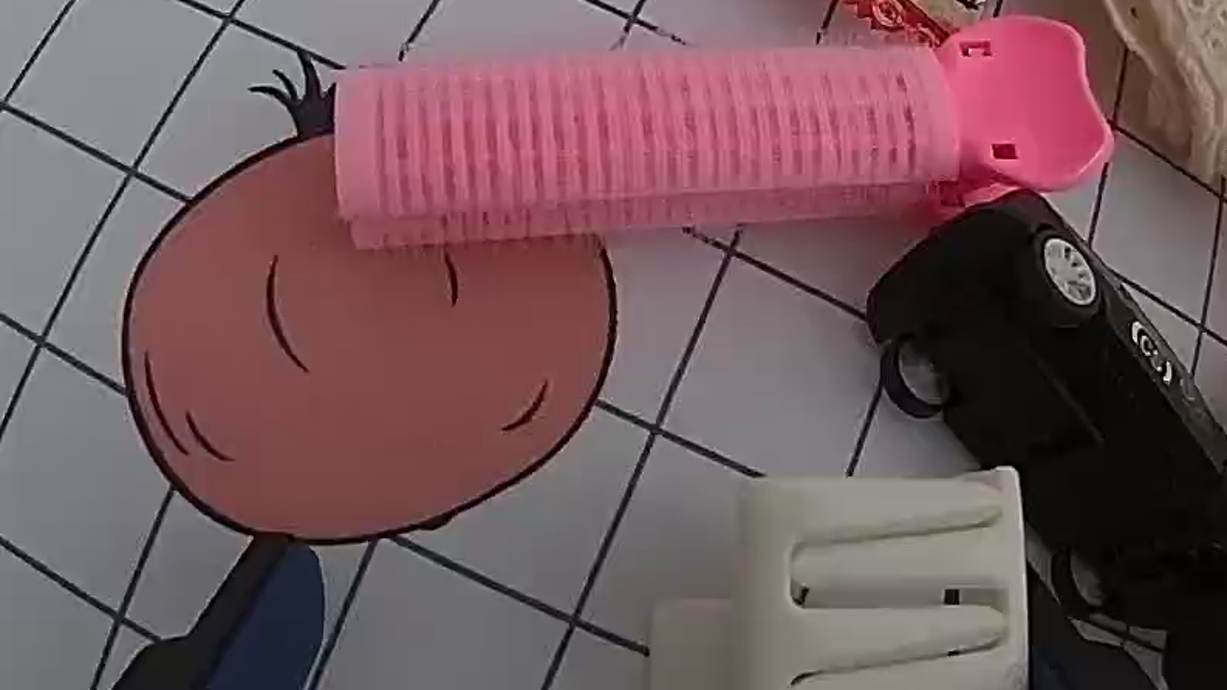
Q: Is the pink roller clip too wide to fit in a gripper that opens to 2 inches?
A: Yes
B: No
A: B: No
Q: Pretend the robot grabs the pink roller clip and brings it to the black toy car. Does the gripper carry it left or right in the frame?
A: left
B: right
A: B: right
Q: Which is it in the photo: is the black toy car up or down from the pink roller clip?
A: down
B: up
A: A: down
